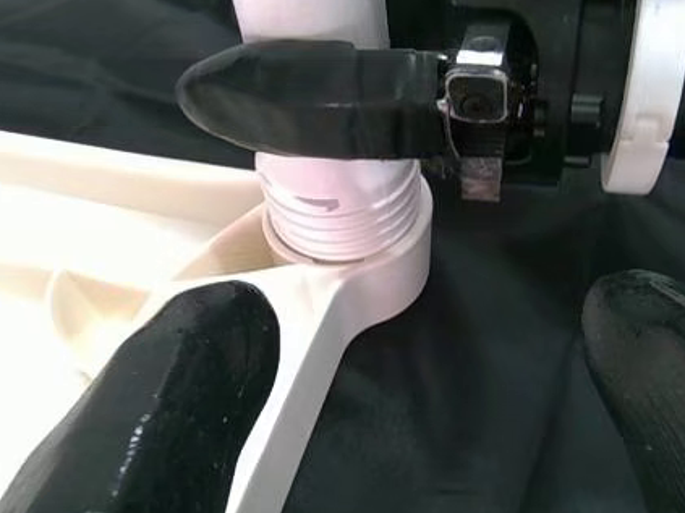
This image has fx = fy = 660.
the spot at pixel x=514, y=483 distance to camera (centimetres): 18.2
the spot at pixel x=478, y=426 distance to camera (centimetres): 19.3
the spot at pixel x=582, y=59 distance to camera (centimetres): 13.1
the spot at pixel x=361, y=54 distance to camera (centimetres): 13.8
